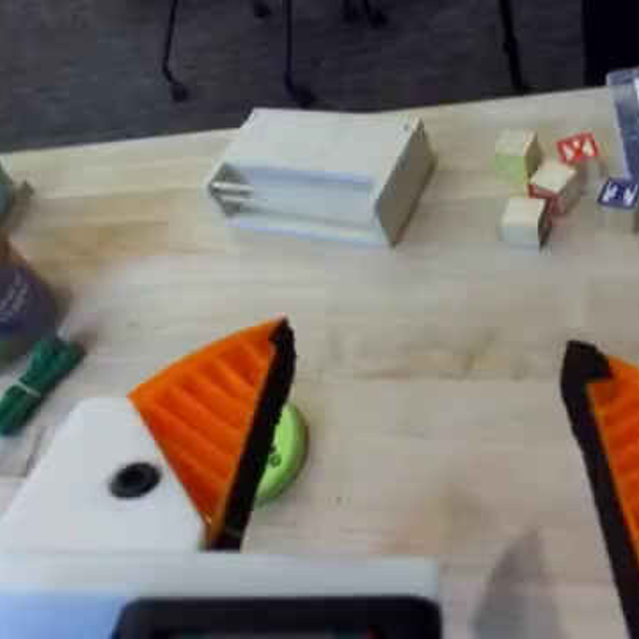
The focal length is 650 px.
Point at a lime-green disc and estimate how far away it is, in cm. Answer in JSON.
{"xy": [290, 441], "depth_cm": 46.3}
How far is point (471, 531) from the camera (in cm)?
41.5
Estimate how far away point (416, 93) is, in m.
2.13
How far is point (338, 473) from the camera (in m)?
0.46
